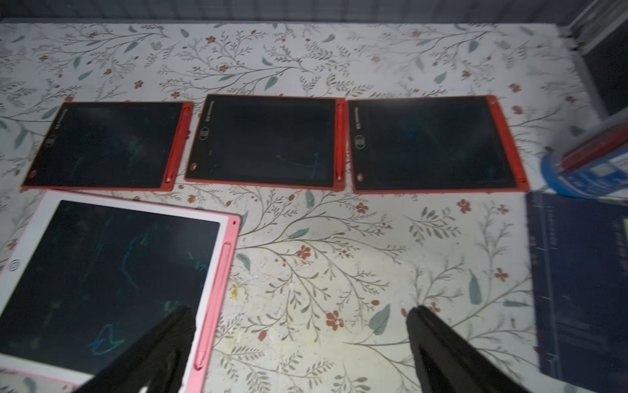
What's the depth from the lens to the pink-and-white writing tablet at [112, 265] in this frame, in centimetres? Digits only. 26.3
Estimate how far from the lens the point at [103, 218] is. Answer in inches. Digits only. 11.2
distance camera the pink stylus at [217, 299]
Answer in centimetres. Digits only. 24.8
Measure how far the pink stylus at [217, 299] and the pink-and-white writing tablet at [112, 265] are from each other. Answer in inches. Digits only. 5.4
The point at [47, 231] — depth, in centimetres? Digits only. 28.1
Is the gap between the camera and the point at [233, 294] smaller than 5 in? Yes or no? No.
